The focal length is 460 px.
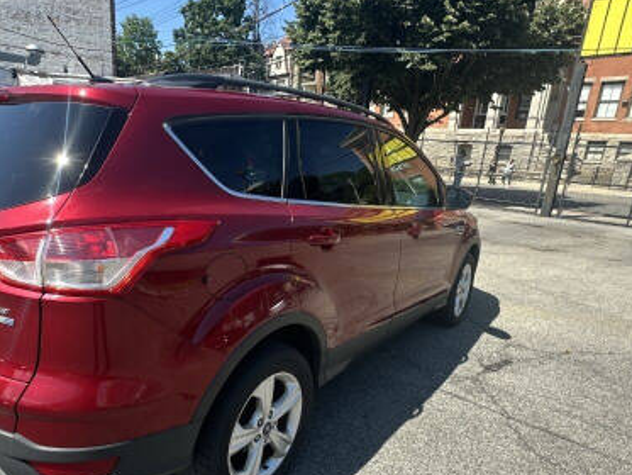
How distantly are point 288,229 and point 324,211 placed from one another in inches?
13.9

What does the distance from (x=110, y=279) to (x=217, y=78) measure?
1519 mm

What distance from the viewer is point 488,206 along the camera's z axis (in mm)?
17119

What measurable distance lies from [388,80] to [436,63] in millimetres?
1866

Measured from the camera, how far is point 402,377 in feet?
11.5

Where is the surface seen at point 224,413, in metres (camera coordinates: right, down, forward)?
(-0.39, 0.74, 1.82)

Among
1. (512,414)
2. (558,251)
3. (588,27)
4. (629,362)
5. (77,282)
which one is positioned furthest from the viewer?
(588,27)

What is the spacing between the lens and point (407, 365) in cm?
371

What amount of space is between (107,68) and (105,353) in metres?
23.6

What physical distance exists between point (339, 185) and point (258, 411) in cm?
130

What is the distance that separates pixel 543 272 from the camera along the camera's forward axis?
746 centimetres

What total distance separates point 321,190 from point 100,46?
23993 millimetres

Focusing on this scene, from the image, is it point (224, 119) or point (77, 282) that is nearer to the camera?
point (77, 282)

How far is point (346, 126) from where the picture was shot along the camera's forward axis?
286 centimetres

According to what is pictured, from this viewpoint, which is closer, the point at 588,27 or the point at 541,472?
the point at 541,472

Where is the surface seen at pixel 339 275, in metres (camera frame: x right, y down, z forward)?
(0.12, 0.22, 2.49)

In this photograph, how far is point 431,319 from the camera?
15.1 ft

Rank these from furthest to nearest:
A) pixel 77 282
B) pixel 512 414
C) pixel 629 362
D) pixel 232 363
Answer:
pixel 629 362, pixel 512 414, pixel 232 363, pixel 77 282

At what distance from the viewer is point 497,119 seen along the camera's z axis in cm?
3266

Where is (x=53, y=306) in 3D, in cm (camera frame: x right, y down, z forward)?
(-84, 22, 136)

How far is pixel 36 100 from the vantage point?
1.81m

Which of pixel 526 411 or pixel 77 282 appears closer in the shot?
pixel 77 282

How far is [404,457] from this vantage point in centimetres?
258
